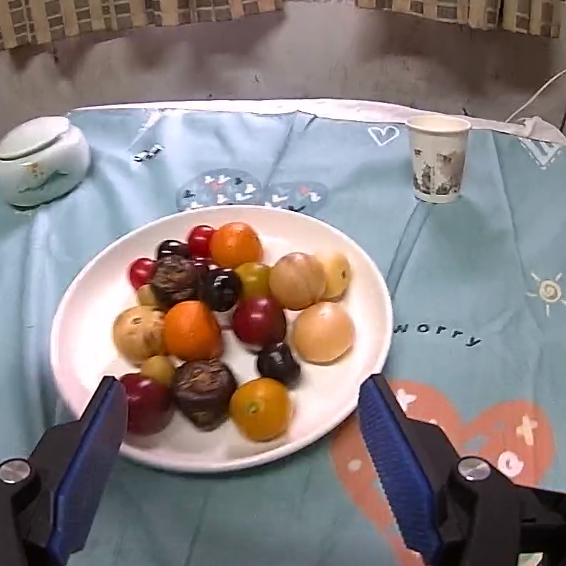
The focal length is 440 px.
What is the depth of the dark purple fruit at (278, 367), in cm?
28.4
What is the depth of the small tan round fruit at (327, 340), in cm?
30.1
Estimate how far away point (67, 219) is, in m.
0.487
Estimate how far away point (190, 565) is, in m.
0.212
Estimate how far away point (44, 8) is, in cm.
96.5
